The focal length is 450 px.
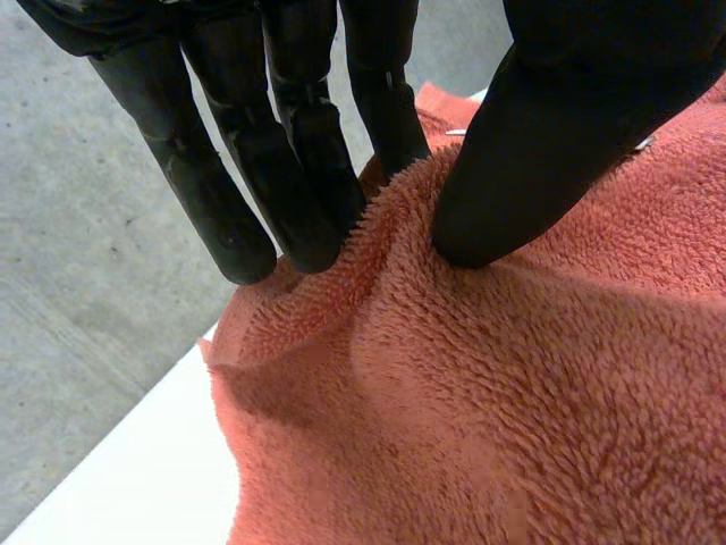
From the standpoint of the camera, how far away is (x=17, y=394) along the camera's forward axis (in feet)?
1.513

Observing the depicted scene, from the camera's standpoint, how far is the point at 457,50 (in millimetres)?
1032

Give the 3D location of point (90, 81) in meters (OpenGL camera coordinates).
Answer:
(-0.336, 0.239, -0.541)

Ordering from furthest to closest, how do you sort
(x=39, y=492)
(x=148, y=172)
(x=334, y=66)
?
(x=334, y=66) → (x=148, y=172) → (x=39, y=492)

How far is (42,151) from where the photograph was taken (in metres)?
0.501

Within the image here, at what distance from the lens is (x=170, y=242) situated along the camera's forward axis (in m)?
0.578

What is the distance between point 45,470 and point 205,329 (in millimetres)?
223

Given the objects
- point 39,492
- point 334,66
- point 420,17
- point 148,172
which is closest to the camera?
point 39,492

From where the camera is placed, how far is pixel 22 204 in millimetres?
483

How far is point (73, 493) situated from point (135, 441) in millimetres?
73

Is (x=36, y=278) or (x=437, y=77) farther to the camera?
(x=437, y=77)

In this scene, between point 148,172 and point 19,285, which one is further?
point 148,172

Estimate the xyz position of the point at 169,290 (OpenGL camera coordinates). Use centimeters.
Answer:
(-25.0, -1.8, -57.1)

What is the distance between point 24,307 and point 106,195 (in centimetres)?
15.4

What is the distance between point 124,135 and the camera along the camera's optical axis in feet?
1.832

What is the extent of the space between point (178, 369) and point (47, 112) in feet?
1.095

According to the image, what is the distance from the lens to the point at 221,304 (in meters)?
0.612

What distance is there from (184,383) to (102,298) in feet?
0.483

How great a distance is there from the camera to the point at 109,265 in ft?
1.739

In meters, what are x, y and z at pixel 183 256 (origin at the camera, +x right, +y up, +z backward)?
(-0.239, 0.027, -0.587)

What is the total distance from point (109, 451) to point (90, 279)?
194 mm

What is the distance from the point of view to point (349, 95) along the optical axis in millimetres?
809
